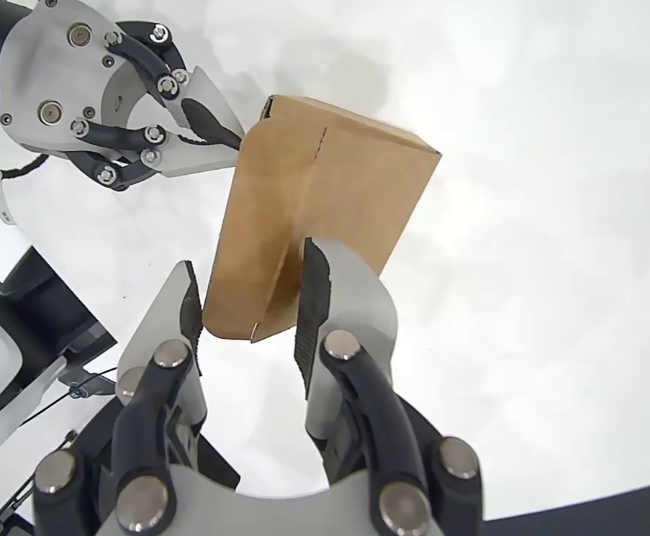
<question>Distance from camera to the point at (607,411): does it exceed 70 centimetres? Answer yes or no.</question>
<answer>No.</answer>
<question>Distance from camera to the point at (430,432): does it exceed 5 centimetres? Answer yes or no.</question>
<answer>Yes.</answer>
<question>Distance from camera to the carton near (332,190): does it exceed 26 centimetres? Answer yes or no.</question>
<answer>No.</answer>
